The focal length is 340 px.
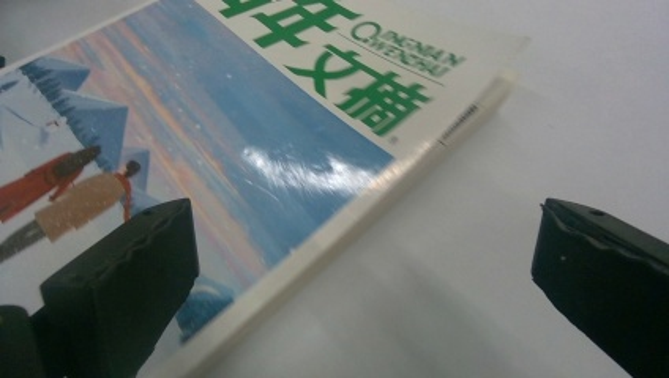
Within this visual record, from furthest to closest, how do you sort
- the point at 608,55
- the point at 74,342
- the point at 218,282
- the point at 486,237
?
the point at 608,55 → the point at 486,237 → the point at 218,282 → the point at 74,342

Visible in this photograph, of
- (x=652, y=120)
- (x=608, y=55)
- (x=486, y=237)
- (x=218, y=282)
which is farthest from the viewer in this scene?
(x=608, y=55)

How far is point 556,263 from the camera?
75 mm

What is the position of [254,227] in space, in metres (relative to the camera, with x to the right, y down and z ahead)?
(-0.029, 0.014, 0.126)

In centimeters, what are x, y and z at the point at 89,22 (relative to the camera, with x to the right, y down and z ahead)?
(-15.5, -10.5, 21.5)

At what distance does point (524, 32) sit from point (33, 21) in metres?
0.305

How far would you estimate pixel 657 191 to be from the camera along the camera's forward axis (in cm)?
14.9

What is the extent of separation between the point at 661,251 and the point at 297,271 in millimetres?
93

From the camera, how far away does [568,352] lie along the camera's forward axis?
0.397 feet

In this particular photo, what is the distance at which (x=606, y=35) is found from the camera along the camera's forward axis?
0.648 ft

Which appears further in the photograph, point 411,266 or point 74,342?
point 411,266

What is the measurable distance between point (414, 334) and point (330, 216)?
5.3 cm

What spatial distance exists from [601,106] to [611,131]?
16 mm

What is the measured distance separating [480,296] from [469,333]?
0.57 inches

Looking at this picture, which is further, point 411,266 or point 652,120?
point 652,120

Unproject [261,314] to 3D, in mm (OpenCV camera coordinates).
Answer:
(-26, 44, 120)

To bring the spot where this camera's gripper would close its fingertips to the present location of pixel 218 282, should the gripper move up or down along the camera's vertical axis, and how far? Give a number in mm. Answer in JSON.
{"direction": "down", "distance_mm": 26}

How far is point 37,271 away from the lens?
118 mm

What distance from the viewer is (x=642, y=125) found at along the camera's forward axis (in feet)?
0.546

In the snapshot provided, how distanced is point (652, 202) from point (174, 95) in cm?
22.0

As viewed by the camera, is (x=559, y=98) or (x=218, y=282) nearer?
(x=218, y=282)

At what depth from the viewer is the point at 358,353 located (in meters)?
0.123

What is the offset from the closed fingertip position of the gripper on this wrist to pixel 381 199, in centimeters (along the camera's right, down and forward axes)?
(0.9, -0.2, 1.7)

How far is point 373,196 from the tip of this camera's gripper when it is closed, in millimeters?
16

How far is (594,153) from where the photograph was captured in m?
0.159

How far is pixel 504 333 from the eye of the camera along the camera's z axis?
12.5 cm

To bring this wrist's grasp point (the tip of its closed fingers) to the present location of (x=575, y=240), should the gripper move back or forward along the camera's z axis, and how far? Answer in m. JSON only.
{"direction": "back", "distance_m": 0.043}
